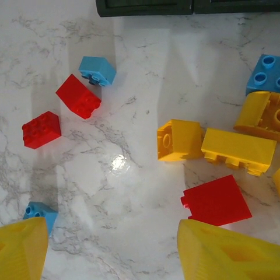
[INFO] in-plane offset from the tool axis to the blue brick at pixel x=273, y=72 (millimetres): right 129, then up 46
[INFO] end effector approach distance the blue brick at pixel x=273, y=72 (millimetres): 122
